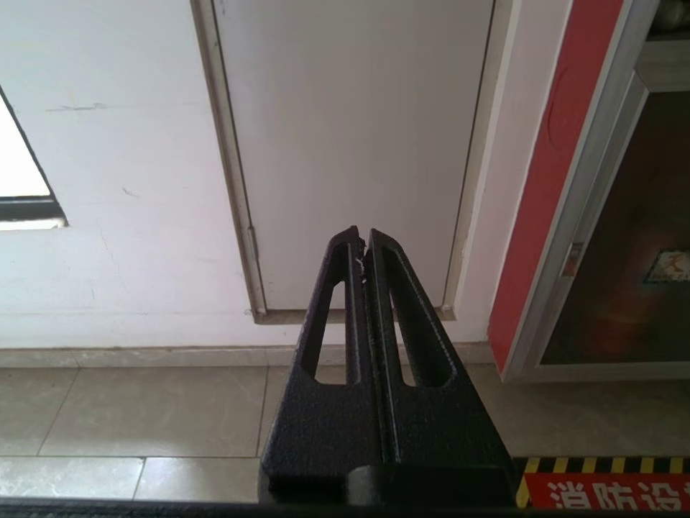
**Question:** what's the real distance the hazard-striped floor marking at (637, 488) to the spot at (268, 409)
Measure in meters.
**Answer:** roughly 0.944 m

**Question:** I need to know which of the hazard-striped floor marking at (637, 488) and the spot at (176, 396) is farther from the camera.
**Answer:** the spot at (176, 396)

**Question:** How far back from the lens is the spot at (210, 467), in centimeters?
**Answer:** roughly 119.0 cm

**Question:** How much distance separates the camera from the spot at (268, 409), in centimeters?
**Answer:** roughly 131.2 cm

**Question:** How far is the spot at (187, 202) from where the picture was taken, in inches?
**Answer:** roughly 41.8 in

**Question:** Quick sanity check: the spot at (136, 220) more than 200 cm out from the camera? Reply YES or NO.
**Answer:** NO

